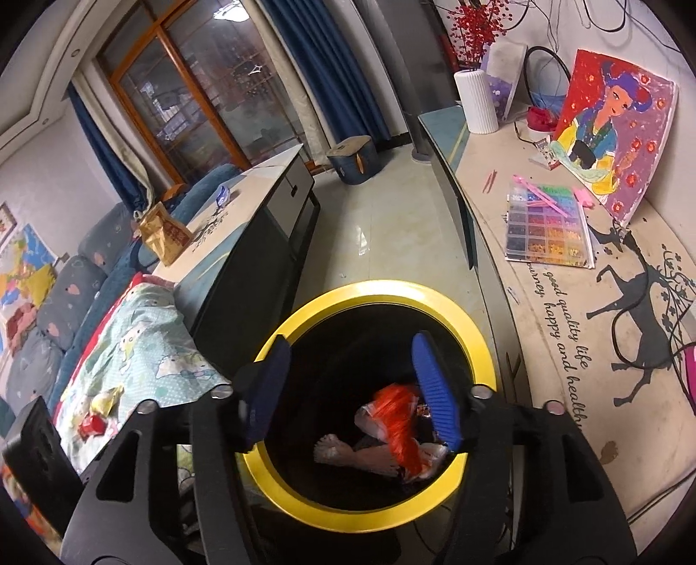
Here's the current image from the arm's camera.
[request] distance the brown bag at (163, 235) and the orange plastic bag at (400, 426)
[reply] That's roughly 115.0 centimetres.
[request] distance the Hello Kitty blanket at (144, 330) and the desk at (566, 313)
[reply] That's roughly 65.2 centimetres.
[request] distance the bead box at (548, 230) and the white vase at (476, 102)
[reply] That's roughly 50.5 centimetres.
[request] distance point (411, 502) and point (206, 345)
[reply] That's roughly 65.1 centimetres.
